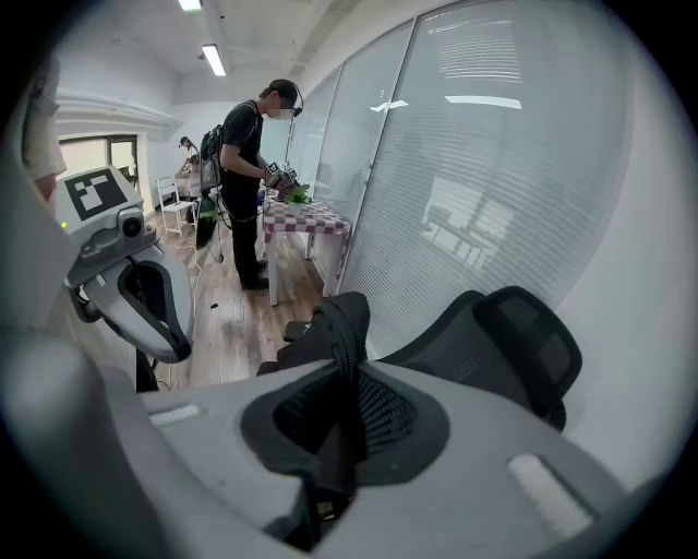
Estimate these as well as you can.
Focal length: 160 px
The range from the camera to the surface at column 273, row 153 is 3108 millimetres.
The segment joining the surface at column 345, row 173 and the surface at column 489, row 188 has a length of 1055 millimetres.
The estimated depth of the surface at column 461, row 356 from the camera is 441 millimetres.
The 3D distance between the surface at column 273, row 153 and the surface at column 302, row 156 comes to 1746 millimetres.
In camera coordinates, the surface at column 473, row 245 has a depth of 511 millimetres.
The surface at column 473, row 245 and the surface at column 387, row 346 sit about 741 millimetres from each other.
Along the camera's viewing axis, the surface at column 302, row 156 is 2166 millimetres out.
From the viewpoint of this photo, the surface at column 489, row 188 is 426 millimetres away.
